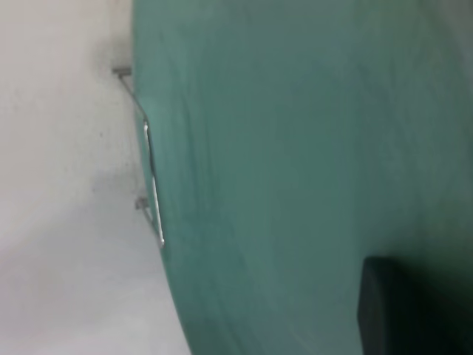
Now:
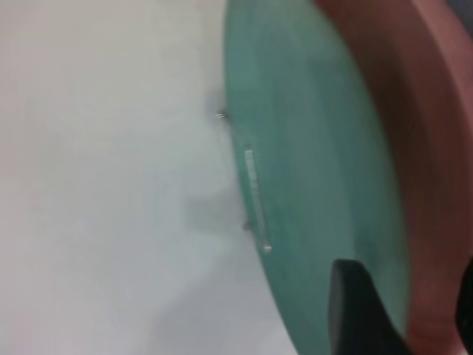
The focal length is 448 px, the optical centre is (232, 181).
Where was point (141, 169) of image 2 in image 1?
[10, 77]
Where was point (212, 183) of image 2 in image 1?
[98, 117]
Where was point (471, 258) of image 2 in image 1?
moved
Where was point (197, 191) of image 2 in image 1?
[78, 122]
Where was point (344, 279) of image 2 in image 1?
on the gripper
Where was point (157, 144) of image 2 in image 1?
[37, 52]
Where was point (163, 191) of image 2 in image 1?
[34, 111]
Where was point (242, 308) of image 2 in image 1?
[102, 266]
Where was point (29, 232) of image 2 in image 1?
out of view
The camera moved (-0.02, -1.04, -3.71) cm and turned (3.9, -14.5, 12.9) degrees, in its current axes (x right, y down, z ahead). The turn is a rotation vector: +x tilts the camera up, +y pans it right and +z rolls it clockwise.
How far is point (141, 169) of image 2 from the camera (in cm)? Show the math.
Same point in image 1: (10, 77)
Lens distortion: small
Without the rotation = (10, 77) rotated by (-3.9, 14.5, -12.9) degrees = (126, 151)
Parallax in y = 151 - 169 = -18 px
Pixels from centre = 151 - 181 = -30 px
Depth = (focal length · move down - pixels from centre · move ahead) / parallax = (448 · (-1.04) - (-30) · (-3.71)) / (-18) = (-465.92 - 111.3) / (-18) = -577.22 / (-18) = 32.1 cm
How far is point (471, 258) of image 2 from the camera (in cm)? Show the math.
Same point in image 1: it moved, so can't triangulate
Depth by eye ≈ 12.4 cm
